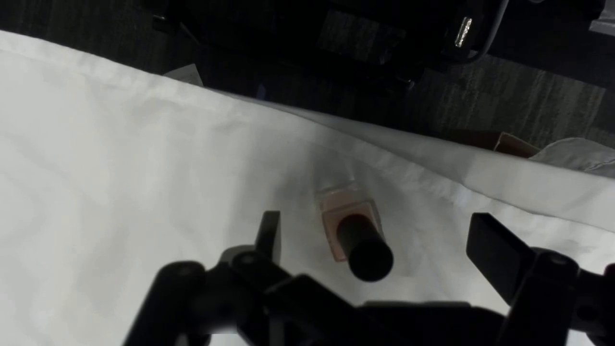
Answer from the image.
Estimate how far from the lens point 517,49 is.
0.276 meters
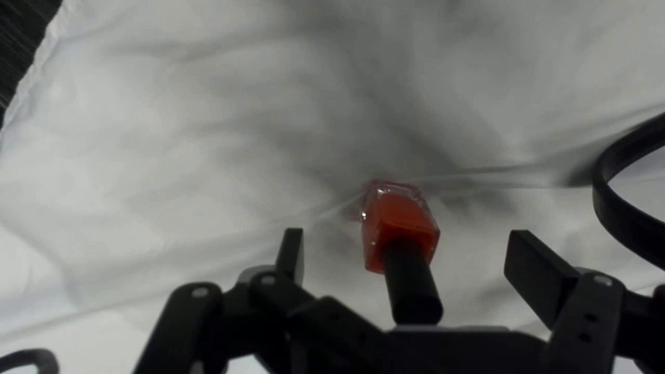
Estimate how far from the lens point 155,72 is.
0.179 meters
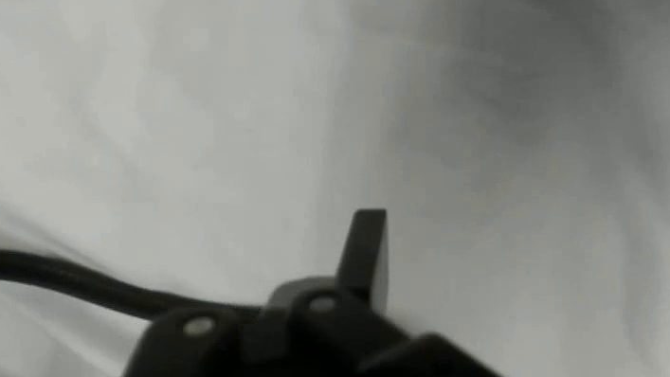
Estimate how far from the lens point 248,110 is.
0.274 meters
